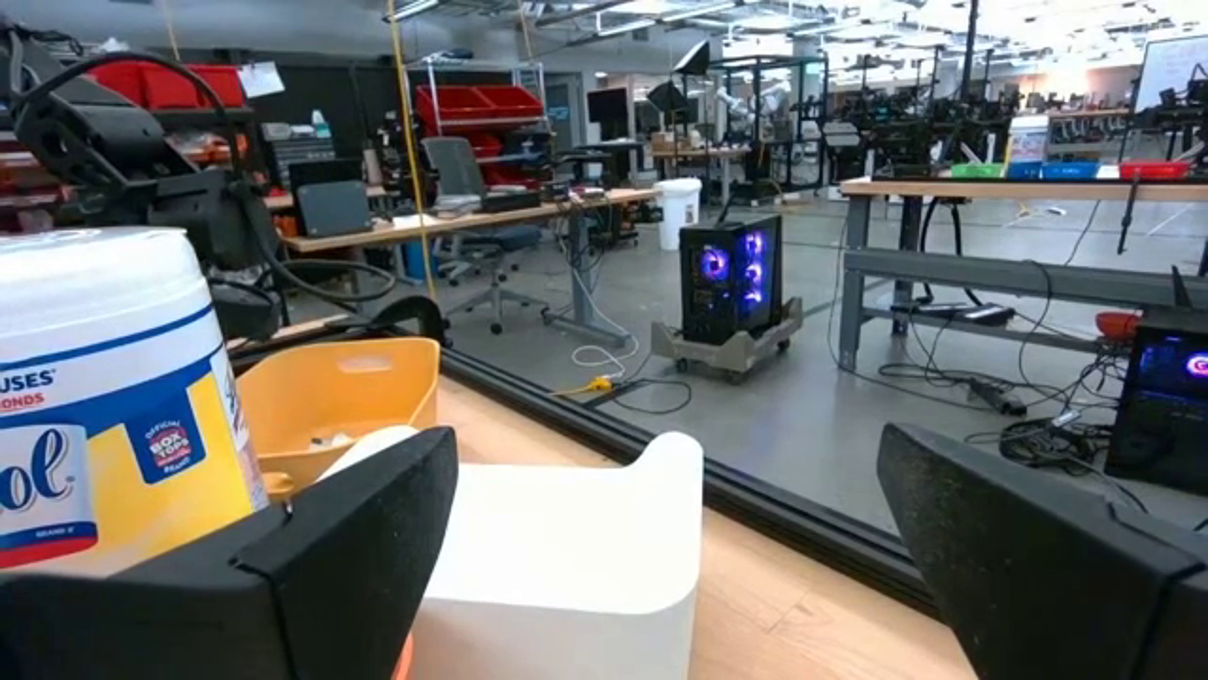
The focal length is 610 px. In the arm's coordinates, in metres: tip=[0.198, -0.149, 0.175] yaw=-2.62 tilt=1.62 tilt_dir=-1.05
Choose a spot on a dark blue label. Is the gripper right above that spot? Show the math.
Dark blue label: pixel (165, 435)
Going straight down, the gripper lands: below the image
Error right in the image ~ -0.134 m
Error up in the image ~ 0.053 m
Image right, in the arm's axes = (cos(yaw), sin(yaw)) = (cos(-2.62), sin(-2.62)) = (-0.867, -0.498)
Image up, in the arm's axes = (-sin(yaw), cos(yaw)) = (0.498, -0.867)
Move = error right * image right + error up * image up = -0.134 * (-0.867, -0.498) + 0.053 * (0.498, -0.867) = (0.143, 0.021) m
Target = tip + move = (0.198, -0.149) + (0.143, 0.021) = (0.341, -0.128) m
Distance to move = sqrt(0.143**2 + 0.021**2) = 0.145 m
Lined up (within 0.02 m)? 0.145 >= 0.02, so no
